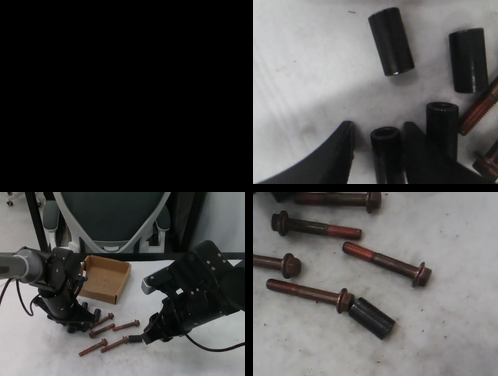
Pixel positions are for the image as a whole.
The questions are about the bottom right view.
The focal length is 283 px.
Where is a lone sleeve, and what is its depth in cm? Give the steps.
Pixel: (371, 317)
Opposite edges: (352, 304), (390, 332)
Size in pixels = sqrt((390 - 352)**2 + (332 - 304)**2) = 47 px
Actual size ~ 3.6 cm
Depth = focal length * actual size / size in pixels = 283 * 3.6 / 47 = 21.7 cm
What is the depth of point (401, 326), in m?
0.227
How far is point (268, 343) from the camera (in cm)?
23.6
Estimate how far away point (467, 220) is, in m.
0.234
